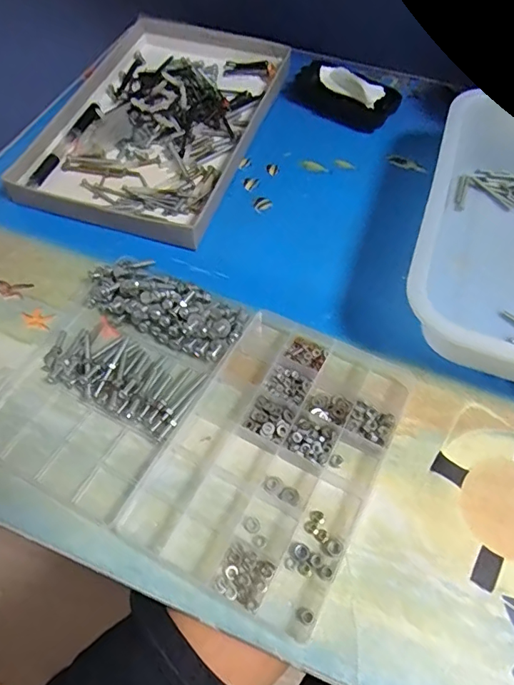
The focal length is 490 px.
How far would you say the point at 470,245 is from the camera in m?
0.422

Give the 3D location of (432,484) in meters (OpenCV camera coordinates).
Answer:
(0.118, 0.096, 0.328)

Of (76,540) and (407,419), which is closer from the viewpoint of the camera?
(76,540)

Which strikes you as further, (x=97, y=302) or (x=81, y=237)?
(x=81, y=237)

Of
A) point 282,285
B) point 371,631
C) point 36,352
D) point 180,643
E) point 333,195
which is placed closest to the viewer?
point 371,631

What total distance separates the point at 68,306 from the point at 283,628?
28.1cm

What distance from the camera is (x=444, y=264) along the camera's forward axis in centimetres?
40.2

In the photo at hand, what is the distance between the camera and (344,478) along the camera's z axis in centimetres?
32.6

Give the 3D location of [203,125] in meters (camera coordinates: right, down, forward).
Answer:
(-0.055, -0.221, 0.497)

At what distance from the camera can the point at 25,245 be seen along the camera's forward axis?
0.426m

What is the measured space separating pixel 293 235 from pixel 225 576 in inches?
11.32

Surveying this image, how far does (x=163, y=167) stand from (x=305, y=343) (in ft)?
0.780

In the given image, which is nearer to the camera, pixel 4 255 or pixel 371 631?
pixel 371 631

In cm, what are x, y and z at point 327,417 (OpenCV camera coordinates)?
(4.9, 5.3, 34.2)

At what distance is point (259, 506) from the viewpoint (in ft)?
1.035

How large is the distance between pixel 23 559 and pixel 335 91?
781 millimetres

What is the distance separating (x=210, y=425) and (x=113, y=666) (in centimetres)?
17.9

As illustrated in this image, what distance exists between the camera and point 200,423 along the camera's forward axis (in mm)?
342

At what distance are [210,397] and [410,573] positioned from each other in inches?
6.80

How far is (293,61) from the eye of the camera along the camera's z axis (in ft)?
1.746

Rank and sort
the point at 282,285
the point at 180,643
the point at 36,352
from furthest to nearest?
the point at 282,285, the point at 36,352, the point at 180,643

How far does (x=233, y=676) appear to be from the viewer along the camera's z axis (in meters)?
0.323

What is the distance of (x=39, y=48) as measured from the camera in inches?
36.08
